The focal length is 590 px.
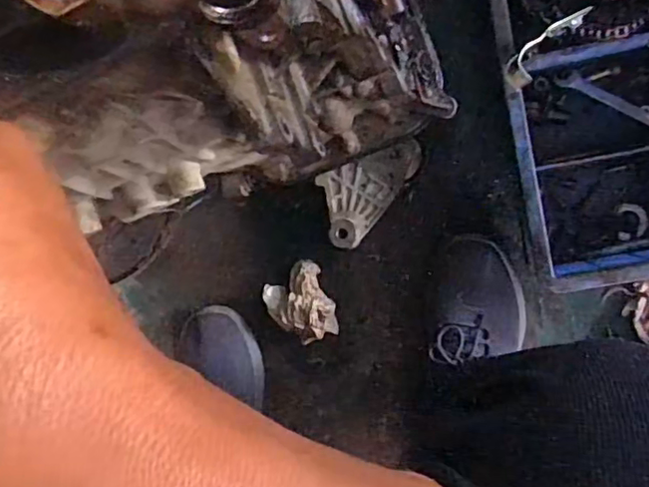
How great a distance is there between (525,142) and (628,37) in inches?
5.19

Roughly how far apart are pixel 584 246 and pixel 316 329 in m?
0.299

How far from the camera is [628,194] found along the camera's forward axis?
0.556 metres

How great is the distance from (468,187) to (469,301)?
12.1 centimetres

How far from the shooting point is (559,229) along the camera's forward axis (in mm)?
607

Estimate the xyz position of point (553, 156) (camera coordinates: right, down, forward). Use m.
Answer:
(0.234, -0.089, 0.581)

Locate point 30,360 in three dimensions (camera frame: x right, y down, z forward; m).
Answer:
(-0.059, 0.024, 0.127)

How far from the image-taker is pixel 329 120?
435mm

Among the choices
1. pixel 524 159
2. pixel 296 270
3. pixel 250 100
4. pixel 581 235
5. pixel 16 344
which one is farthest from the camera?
pixel 296 270

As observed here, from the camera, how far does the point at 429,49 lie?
1.626 ft

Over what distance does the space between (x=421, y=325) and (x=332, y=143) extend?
0.758 feet

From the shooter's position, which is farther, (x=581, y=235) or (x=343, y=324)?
(x=343, y=324)

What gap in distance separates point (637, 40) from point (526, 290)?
263 millimetres

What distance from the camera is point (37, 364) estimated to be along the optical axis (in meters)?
0.127

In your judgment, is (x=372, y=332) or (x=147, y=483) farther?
(x=372, y=332)

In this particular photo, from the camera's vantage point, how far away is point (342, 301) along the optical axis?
0.679 m

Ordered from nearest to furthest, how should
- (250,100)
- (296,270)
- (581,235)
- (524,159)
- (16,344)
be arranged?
(16,344), (250,100), (524,159), (581,235), (296,270)

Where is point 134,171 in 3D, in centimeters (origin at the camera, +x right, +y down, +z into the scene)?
(-13.9, -5.3, 45.2)

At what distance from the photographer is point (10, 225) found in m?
0.135

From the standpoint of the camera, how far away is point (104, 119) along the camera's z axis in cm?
40.1

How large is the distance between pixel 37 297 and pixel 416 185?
54.2cm

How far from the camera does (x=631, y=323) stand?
0.588 meters

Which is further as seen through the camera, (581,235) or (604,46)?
(581,235)
